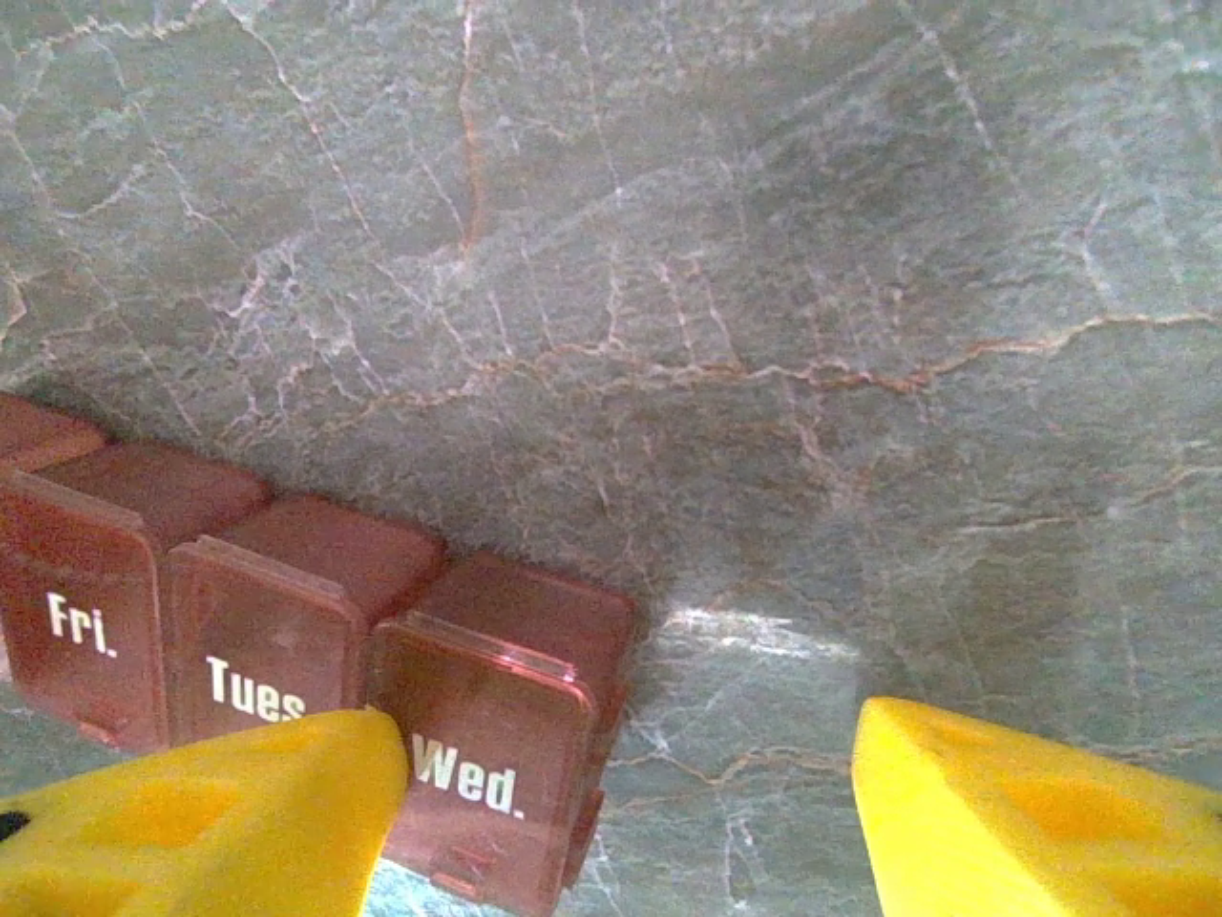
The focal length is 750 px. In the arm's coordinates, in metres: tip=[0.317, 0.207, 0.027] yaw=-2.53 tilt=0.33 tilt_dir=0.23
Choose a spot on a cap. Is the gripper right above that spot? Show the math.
Cap: at (277, 600)
Where the gripper would land: (621, 733)
Gap right in the image ≈ -0.038 m
Gap up in the image ≈ 0.018 m
Image right, in the arm's axes = (cos(yaw), sin(yaw)) = (cos(-2.53), sin(-2.53)) = (-0.819, -0.574)
Image up, in the arm's axes = (-sin(yaw), cos(yaw)) = (0.574, -0.819)
Move = gap right × image right + gap up × image up = -0.038 × (-0.819, -0.574) + 0.018 × (0.574, -0.819) = (0.041, 0.007) m
Goal = tip + move = (0.317, 0.207) + (0.041, 0.007) = (0.358, 0.214) m
Distance to move = √(0.041² + 0.007²) = 0.042 m
Lined up (within 0.02 m)? 0.042 ≥ 0.02, so no
